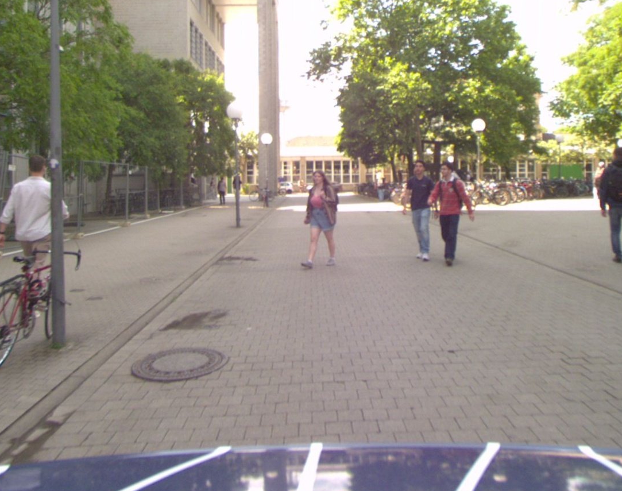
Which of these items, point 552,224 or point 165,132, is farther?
point 165,132

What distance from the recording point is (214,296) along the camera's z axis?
778 centimetres

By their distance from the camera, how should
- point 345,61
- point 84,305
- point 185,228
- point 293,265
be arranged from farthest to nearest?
point 345,61 → point 185,228 → point 293,265 → point 84,305

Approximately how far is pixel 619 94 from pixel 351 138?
62.2 feet

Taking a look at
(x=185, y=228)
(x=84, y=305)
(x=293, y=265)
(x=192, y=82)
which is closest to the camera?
(x=84, y=305)

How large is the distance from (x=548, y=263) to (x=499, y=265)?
79cm

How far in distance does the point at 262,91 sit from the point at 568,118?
3007cm

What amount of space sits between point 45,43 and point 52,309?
236 centimetres

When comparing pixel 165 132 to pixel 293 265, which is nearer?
pixel 293 265

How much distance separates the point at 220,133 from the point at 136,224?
385 inches

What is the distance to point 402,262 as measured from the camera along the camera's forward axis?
9624 mm

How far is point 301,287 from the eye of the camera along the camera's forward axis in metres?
8.15

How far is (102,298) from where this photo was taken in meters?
7.46

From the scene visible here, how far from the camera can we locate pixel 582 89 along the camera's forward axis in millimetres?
32213

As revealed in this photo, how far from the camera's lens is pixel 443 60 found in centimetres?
3258

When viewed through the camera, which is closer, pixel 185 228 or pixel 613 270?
pixel 613 270

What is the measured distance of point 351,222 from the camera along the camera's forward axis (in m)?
17.8

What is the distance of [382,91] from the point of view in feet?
113

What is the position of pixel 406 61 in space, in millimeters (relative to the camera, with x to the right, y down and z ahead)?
(5870, -11371, 31074)

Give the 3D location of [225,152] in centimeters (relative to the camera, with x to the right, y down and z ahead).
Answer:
(-443, -489, 2692)

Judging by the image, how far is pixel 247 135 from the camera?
6206 cm

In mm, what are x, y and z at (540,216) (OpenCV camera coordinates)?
(7388, -947, 16781)

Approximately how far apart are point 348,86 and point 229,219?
15.5m
